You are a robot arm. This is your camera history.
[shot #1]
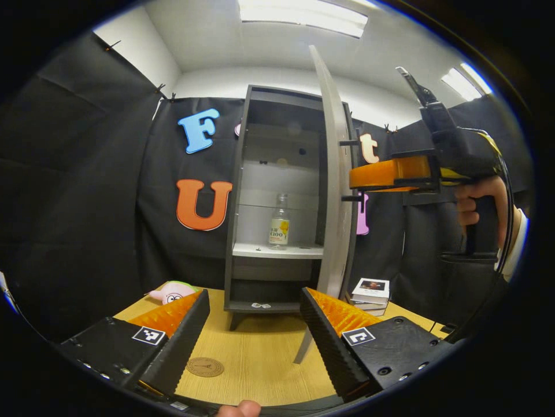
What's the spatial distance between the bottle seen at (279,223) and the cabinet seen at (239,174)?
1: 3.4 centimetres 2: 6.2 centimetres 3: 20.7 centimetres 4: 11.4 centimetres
3
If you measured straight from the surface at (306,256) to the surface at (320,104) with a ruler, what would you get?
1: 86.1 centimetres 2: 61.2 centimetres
2
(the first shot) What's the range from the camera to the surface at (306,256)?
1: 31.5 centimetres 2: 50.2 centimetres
2
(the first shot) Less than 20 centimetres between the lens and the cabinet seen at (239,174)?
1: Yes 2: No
2
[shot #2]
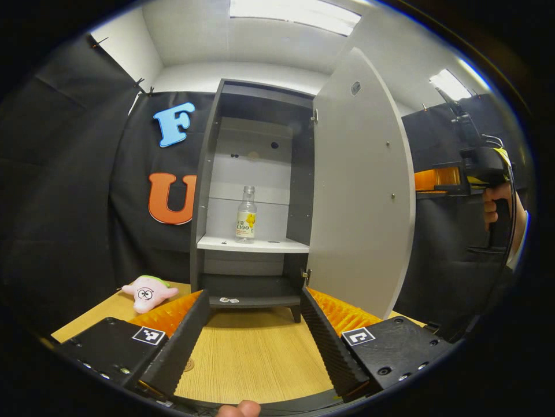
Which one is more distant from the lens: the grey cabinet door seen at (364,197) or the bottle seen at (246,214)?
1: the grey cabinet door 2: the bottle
2
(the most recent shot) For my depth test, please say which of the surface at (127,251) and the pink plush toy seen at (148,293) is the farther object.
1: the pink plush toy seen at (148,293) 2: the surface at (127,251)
2
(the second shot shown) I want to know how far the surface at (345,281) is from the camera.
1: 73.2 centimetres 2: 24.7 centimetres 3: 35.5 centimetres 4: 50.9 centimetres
3
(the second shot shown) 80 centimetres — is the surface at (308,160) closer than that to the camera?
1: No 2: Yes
2
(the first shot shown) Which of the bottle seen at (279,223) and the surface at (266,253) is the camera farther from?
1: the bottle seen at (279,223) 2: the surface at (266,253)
1
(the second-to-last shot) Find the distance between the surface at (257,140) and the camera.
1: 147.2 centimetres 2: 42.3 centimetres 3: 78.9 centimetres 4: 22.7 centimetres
3
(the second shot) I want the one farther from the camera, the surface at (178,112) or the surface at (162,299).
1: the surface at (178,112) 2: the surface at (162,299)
1
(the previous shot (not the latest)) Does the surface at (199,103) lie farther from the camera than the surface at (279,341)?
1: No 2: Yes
2
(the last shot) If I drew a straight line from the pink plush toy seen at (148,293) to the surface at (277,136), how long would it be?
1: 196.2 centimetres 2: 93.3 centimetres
2
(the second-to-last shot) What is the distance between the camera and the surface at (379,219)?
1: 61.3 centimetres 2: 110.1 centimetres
2
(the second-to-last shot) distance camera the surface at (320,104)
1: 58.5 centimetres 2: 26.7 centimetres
1
